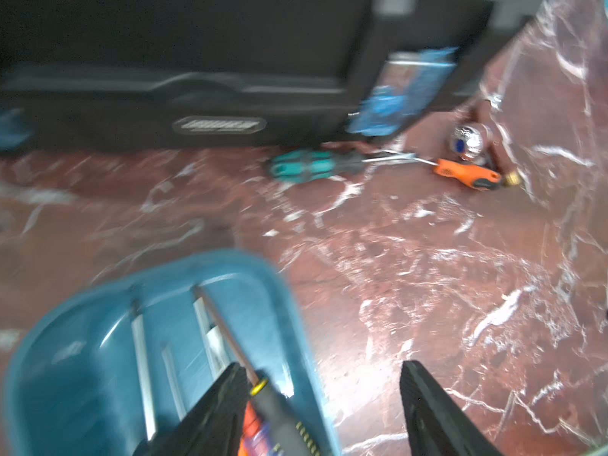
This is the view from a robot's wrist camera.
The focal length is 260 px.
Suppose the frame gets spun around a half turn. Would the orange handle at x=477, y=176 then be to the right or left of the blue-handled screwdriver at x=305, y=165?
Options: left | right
left
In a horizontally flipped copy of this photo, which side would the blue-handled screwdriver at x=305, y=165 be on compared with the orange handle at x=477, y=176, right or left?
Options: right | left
right
